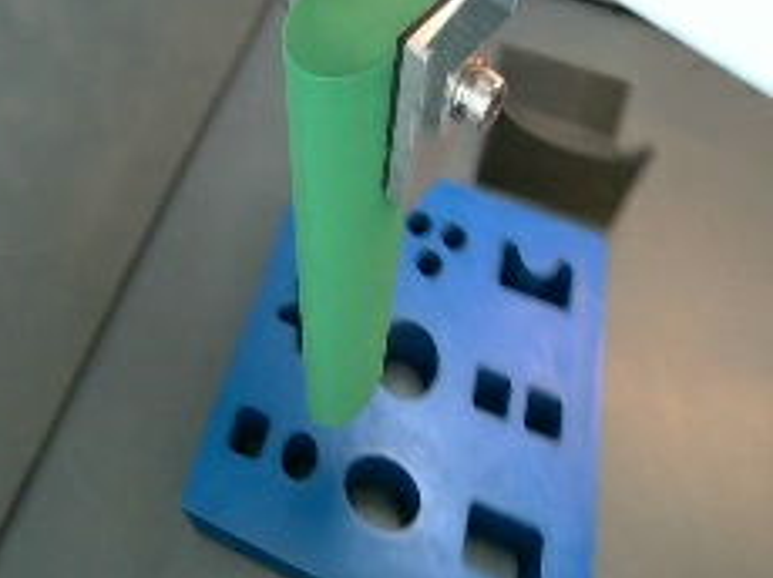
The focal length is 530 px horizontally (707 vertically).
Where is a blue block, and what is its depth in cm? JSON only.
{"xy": [475, 488], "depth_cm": 30.5}
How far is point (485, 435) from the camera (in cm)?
31.9
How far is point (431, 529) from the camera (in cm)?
29.6
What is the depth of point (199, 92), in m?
0.489
